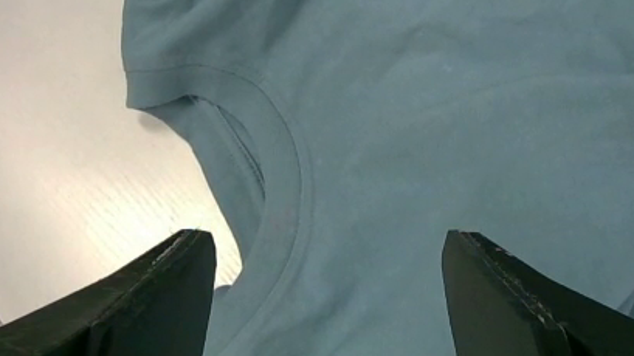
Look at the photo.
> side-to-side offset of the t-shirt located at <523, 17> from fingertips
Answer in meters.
right 0.089
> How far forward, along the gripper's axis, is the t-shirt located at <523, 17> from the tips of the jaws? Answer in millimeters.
149
